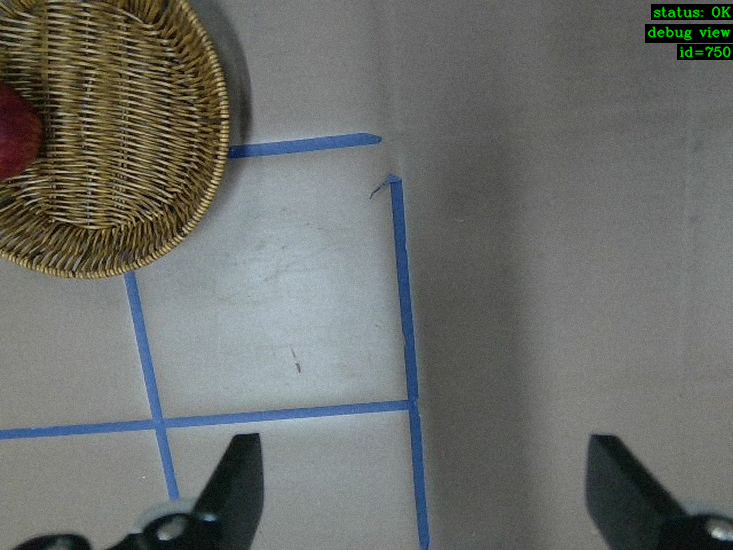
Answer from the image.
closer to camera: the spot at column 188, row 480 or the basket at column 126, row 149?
The basket at column 126, row 149.
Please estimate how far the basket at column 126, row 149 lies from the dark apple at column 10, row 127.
Approximately 0.079 m.
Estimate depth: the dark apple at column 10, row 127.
Approximately 0.385 m.
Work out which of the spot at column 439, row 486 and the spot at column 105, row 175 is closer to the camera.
The spot at column 105, row 175.
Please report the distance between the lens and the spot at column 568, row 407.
Approximately 0.492 m.
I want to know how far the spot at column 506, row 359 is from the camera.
Approximately 0.481 m.
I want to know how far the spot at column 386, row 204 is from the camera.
Approximately 0.448 m.
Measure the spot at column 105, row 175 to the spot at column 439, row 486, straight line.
Approximately 0.410 m.
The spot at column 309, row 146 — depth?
Approximately 0.438 m.
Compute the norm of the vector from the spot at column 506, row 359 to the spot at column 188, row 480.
Approximately 0.327 m.
